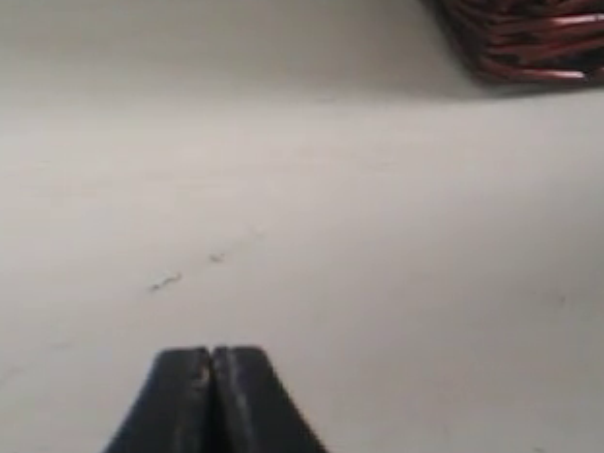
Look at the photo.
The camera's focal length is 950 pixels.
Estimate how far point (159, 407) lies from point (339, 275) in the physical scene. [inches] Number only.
11.1

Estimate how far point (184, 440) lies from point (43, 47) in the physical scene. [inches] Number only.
18.6

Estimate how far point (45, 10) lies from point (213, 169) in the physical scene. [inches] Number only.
8.0

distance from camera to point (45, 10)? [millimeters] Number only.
562

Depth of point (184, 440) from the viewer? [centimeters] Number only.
9.2

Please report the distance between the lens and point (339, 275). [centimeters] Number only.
37.8

